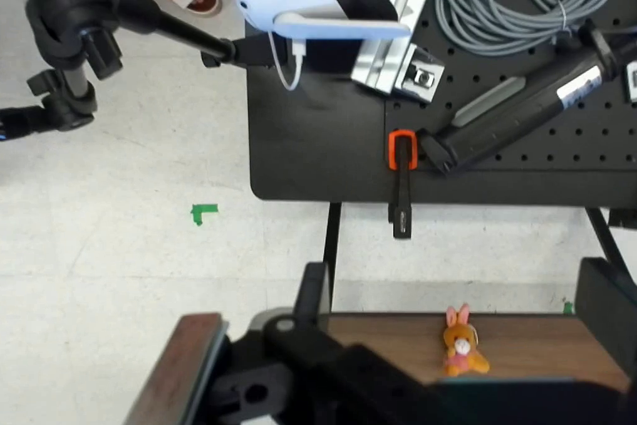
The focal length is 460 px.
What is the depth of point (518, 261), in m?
1.335
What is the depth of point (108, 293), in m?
1.412
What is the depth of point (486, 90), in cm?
49.8
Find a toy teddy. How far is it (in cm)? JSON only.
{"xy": [465, 358], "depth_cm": 58.8}
